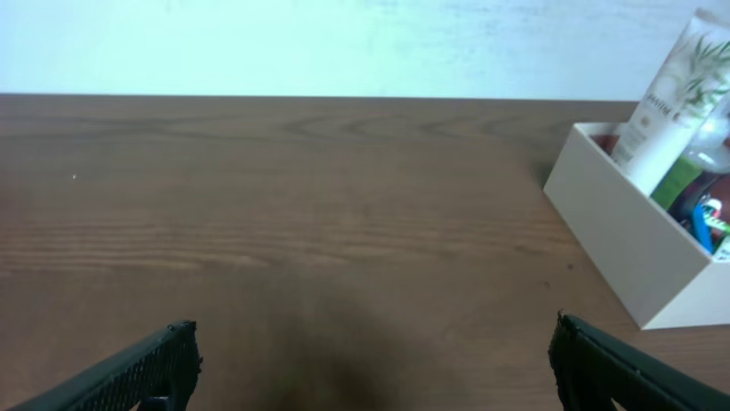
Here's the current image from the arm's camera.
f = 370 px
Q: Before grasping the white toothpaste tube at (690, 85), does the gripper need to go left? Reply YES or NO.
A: NO
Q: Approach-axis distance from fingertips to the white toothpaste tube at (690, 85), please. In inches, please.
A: 9 inches
